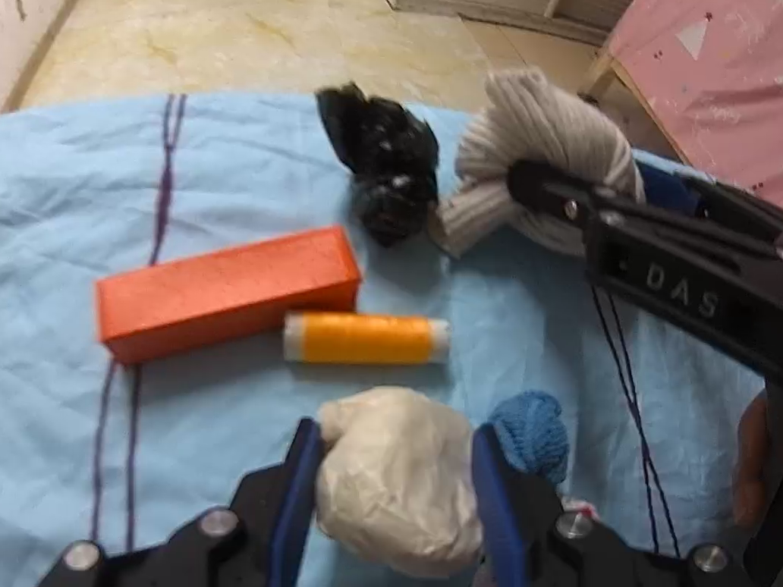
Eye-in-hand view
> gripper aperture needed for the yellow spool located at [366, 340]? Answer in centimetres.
1.7 cm
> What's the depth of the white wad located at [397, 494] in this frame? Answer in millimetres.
That's 98 mm.
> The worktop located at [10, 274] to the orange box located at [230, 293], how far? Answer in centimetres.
The distance is about 10.9 cm.
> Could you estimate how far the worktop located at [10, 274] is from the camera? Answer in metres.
Roughly 0.146 m from the viewpoint.
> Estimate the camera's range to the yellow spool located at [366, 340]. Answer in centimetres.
Approximately 15.7 cm.
